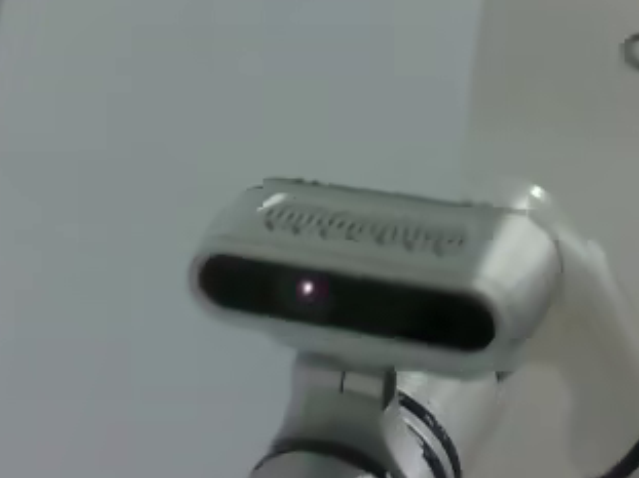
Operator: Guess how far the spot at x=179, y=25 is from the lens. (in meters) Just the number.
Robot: 1.01
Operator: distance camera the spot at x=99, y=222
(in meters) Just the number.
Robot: 0.96
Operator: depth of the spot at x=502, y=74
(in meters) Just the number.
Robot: 2.06
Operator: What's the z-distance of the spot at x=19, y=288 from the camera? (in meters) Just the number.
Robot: 0.94
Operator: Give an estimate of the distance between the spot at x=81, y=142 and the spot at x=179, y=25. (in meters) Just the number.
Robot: 0.13
